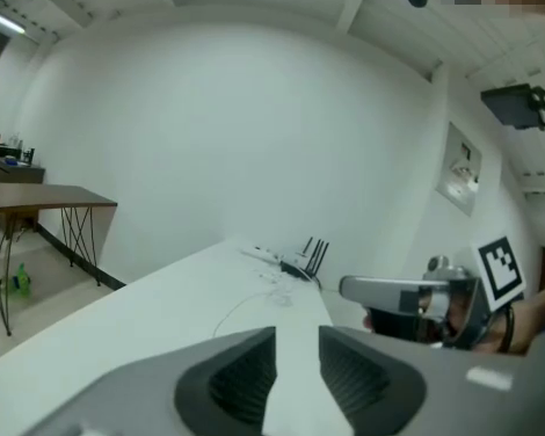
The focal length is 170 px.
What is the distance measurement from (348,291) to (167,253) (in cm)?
128.0

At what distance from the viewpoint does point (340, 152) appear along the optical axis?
106.3 centimetres

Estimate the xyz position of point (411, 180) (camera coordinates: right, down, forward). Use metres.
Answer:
(0.950, -0.293, 1.007)

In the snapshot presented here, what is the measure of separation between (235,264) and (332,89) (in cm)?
127.1

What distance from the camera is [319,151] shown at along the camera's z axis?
1.073 metres

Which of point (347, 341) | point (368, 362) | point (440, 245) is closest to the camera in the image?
point (368, 362)

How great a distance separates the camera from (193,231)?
111.9 centimetres

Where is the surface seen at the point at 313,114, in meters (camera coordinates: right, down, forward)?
(0.256, -0.690, 1.067)

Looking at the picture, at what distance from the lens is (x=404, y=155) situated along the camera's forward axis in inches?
39.71

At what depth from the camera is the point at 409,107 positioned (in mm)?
967

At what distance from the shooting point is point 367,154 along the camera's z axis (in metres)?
1.046

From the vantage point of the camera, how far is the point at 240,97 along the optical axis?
43.05 inches

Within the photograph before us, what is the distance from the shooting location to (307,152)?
107.9 centimetres

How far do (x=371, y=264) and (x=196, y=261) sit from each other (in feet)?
3.561

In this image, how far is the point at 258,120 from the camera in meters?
1.091

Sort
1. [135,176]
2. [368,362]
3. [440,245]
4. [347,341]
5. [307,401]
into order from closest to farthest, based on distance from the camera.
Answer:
[368,362] → [347,341] → [307,401] → [440,245] → [135,176]

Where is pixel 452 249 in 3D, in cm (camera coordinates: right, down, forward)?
(131.1, 18.9, 88.3)

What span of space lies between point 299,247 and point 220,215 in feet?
1.803

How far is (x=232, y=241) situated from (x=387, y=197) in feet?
3.519

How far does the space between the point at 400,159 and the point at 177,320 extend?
1440 mm

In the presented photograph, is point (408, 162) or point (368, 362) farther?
point (408, 162)

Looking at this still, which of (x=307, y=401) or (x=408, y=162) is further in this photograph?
(x=408, y=162)

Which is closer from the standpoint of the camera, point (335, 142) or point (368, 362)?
point (368, 362)
